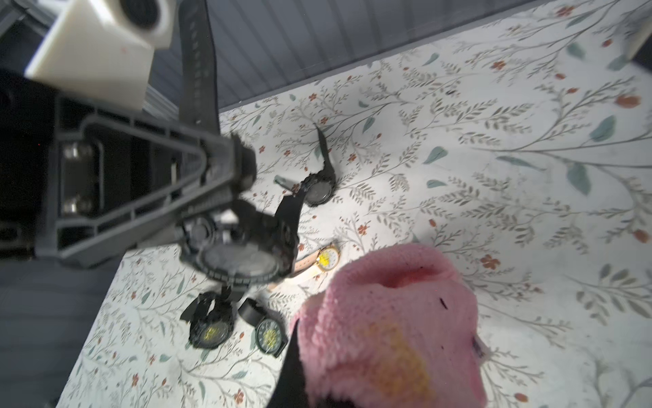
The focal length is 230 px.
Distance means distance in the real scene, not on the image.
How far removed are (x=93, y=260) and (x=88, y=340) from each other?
0.646 m

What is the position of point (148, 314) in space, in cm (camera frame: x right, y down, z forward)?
(-33.3, 21.3, 45.6)

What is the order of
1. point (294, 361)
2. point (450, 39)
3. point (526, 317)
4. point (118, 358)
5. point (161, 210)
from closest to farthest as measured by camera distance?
point (294, 361)
point (161, 210)
point (526, 317)
point (450, 39)
point (118, 358)

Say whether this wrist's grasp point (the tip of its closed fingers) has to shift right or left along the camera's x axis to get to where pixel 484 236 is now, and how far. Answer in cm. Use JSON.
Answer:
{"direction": "right", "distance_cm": 18.0}

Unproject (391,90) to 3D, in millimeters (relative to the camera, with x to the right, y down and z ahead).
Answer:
(127, -171, 382)

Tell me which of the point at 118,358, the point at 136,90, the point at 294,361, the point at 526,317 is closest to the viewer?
the point at 294,361

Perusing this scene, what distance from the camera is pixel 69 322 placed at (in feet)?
1.790

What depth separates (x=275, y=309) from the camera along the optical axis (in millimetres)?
328

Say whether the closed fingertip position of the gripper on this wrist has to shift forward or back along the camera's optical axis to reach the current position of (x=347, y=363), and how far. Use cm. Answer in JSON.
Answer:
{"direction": "back", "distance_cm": 3.2}

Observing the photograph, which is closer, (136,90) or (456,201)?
(136,90)

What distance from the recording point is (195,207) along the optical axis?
0.319 feet

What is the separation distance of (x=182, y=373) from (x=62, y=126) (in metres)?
0.402

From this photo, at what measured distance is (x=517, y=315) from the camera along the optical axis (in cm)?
20.9

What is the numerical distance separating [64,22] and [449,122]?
365mm

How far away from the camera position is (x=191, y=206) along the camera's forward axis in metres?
0.097

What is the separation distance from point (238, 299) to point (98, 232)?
28.2 centimetres

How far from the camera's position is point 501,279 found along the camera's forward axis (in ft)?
0.734

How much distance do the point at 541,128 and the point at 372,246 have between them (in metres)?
0.227

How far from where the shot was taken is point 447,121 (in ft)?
1.030

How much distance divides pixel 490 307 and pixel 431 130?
0.700 feet

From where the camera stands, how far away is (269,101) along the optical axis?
547 millimetres

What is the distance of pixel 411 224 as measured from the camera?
28.5 cm

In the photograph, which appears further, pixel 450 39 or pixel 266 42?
pixel 266 42

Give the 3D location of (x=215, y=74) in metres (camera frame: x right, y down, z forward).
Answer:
(-0.051, -0.060, 0.117)

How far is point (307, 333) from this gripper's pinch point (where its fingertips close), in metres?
0.024

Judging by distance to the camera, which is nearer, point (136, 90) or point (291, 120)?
point (136, 90)

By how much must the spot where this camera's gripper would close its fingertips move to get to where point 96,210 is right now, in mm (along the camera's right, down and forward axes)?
(-96, -47, 4)
